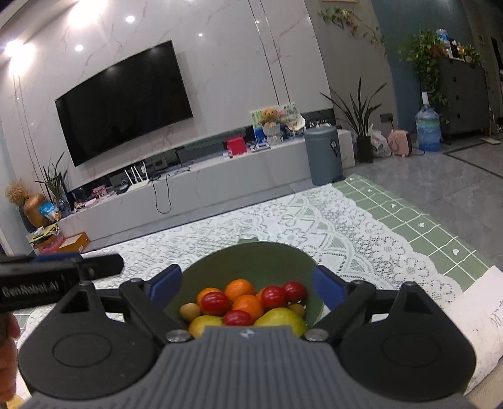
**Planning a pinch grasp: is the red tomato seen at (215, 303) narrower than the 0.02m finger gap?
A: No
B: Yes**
A: No

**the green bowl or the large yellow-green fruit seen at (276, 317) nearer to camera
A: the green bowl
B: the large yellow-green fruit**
B: the large yellow-green fruit

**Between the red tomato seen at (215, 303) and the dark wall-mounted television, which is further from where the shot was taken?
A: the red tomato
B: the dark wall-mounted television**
B: the dark wall-mounted television

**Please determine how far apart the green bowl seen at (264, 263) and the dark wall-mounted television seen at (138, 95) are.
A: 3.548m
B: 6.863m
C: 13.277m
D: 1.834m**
D: 1.834m

